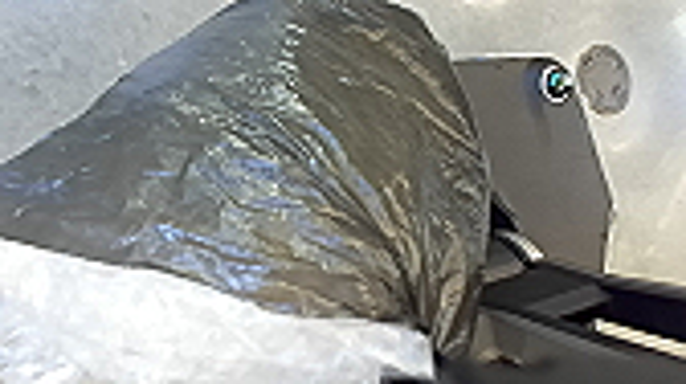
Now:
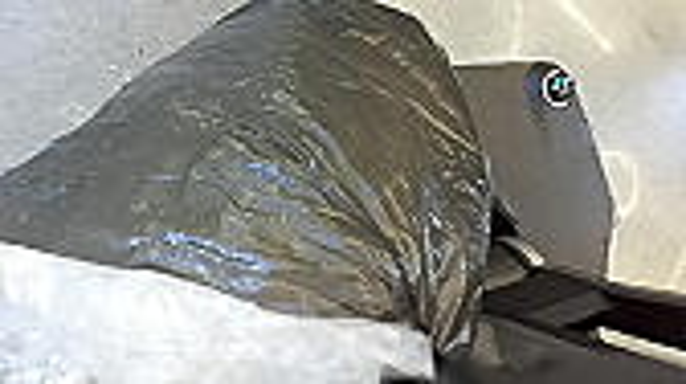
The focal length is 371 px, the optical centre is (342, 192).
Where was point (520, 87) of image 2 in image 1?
[519, 83]
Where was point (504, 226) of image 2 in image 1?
[502, 222]
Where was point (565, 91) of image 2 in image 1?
[564, 87]
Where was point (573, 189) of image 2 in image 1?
[571, 185]
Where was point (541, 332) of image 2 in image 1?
[539, 324]
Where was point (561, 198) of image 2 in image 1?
[559, 193]
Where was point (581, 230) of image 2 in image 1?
[579, 226]
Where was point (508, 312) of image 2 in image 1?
[504, 306]
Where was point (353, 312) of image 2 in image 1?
moved
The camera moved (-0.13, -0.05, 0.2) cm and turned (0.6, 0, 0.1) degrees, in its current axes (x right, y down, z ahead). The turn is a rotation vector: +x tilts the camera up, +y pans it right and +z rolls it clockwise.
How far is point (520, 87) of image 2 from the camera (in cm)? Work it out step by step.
Match in image 1: (519, 83)
Lens distortion: small
Without the rotation = (519, 83) rotated by (-0.6, 0, -0.1) degrees = (518, 87)
Disparity in x = 518 − 520 = -2 px, too small to triangulate
Depth ≈ 54.0 cm
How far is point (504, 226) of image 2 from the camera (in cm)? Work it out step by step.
Match in image 1: (502, 222)
Lens distortion: small
Without the rotation = (502, 222) rotated by (-0.6, 0, -0.1) degrees = (502, 226)
Disparity in x = 502 − 504 = -2 px, too small to triangulate
Depth ≈ 43.1 cm
